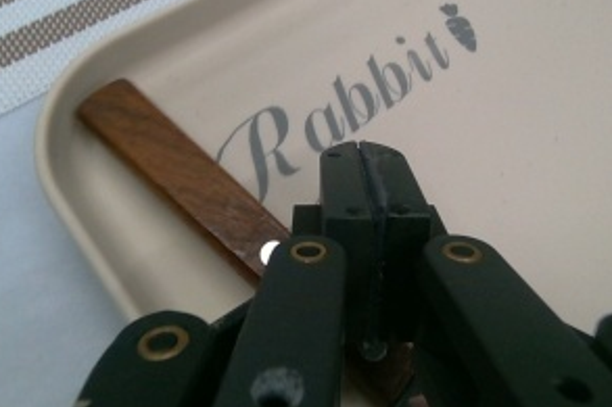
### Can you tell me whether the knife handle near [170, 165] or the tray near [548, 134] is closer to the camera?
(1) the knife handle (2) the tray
(1) the knife handle

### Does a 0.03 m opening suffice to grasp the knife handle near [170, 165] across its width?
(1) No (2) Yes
(2) Yes

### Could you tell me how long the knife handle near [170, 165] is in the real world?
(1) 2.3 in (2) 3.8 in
(1) 2.3 in

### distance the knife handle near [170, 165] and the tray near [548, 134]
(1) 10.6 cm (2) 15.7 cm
(1) 10.6 cm

